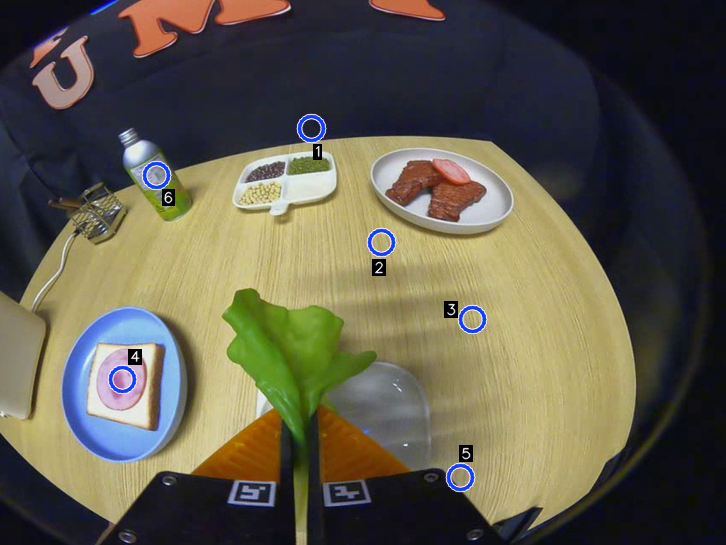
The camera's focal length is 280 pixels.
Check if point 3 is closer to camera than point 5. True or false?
false

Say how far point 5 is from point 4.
0.325 metres

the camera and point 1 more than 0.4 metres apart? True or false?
true

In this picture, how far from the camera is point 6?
0.308 metres

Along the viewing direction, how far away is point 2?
0.319 metres

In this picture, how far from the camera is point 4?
0.173 metres

